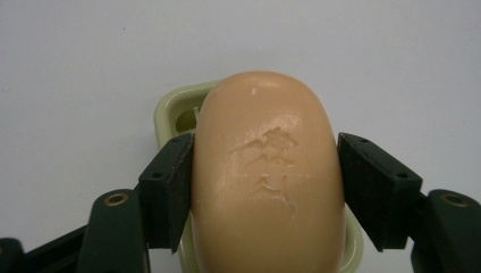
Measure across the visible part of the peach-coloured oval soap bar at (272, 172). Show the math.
Real span ≈ 5.0 cm
Endpoints: (193, 172), (339, 172)
Span in the image = 339 - 193 = 146 px
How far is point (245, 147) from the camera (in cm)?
8.0
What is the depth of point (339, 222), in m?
0.079
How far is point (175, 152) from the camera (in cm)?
8.1
